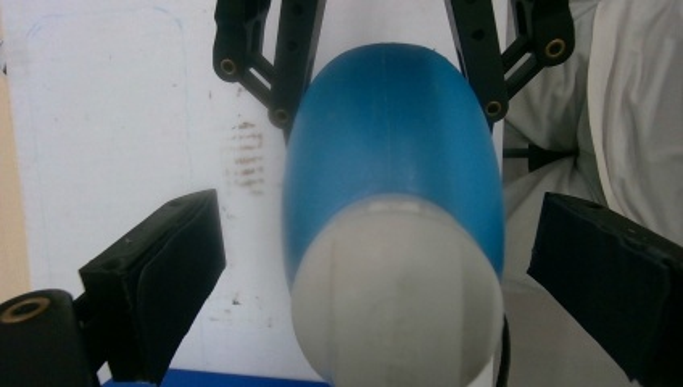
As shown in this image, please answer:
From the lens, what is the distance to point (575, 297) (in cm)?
8.9

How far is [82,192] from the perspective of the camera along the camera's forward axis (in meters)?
0.371

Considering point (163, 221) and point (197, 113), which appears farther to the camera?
point (197, 113)

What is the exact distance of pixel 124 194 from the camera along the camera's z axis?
36.5 centimetres

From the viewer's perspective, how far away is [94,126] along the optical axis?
14.23 inches

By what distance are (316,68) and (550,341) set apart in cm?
102.9

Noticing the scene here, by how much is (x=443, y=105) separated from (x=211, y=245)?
0.074 m

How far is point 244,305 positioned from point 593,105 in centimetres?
43.5

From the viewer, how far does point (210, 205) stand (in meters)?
0.100

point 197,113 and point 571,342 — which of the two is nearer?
point 197,113

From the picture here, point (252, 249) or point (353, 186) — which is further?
point (252, 249)

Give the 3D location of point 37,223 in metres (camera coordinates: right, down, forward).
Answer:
(-0.335, 0.032, 0.382)

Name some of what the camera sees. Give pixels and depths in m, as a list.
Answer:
- white cap [395, 307]: 0.052 m

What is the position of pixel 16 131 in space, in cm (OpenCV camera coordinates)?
(-34.9, -6.7, 37.4)

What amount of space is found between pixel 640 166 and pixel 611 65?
0.374 feet

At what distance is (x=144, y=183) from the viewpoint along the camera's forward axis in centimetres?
36.1

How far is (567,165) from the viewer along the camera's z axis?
18.19 inches

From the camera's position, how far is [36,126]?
1.214ft
